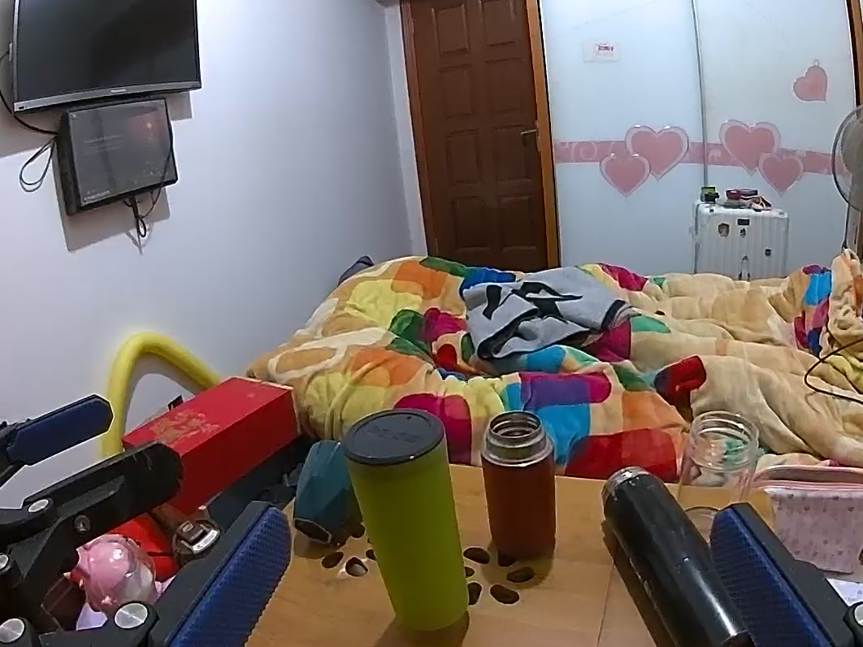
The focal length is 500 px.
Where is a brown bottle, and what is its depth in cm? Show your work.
Pixel: (513, 454)
Opposite edges: (484, 486), (554, 484)
Span in pixels = sqrt((554 - 484)^2 + (486 - 484)^2) = 70 px
Actual span ≈ 5.7 cm
Distance = focal length * actual span / span in pixels = 500 * 5.7 / 70 = 40.7 cm
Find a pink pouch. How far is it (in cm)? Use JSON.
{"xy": [821, 505], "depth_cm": 51.6}
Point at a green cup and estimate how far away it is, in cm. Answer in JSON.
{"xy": [396, 451], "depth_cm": 28.5}
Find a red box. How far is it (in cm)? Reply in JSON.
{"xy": [229, 429], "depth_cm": 67.3}
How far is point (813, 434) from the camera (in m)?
0.664
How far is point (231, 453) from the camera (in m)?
0.679
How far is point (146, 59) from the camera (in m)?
1.006
